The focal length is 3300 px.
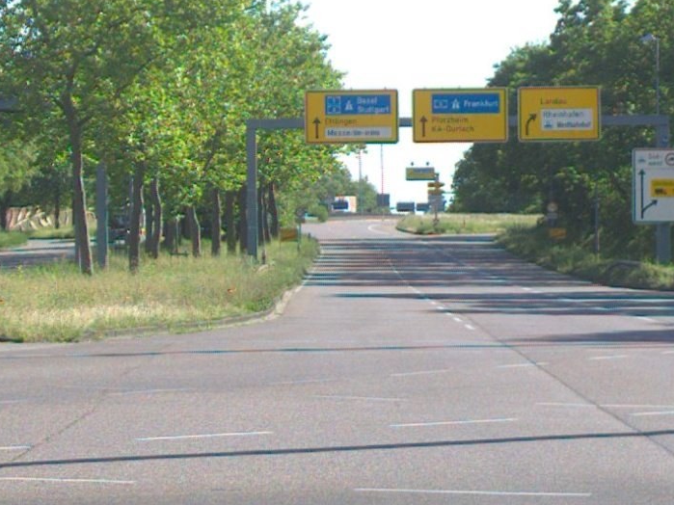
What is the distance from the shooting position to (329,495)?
19.9m

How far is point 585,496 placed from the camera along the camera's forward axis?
1989cm

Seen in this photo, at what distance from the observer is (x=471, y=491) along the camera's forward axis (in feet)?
66.1

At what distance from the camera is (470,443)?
25.2 meters

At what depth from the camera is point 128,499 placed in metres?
19.5

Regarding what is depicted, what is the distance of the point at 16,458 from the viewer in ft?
75.7

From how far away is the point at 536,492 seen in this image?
20.1 meters
